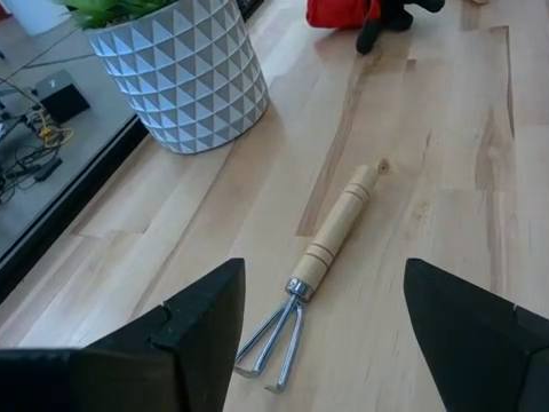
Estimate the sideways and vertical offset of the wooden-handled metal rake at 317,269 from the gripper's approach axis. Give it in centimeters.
right: 0.4 cm, down: 5.0 cm

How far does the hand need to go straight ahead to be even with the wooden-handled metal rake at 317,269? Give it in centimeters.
9.2 cm

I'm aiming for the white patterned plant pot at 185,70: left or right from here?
left

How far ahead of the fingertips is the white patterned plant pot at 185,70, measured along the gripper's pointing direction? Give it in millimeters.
224 mm

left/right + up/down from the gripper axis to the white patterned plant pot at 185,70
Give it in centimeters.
left: 9.8 cm, up: 5.9 cm

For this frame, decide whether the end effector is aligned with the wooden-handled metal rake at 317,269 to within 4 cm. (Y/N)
N

